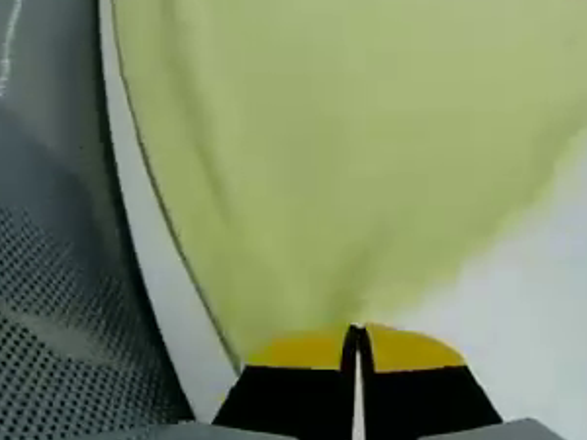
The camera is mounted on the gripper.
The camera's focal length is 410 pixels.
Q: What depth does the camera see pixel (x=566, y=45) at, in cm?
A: 23.1 centimeters.
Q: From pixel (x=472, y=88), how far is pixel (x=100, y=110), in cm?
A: 22.6 centimeters.
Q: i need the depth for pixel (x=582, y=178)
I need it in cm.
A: 19.0 centimeters.
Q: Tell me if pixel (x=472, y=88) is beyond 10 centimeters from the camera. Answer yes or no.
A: Yes.
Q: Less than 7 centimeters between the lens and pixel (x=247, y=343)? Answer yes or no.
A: No.
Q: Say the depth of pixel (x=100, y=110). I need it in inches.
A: 9.1 inches.
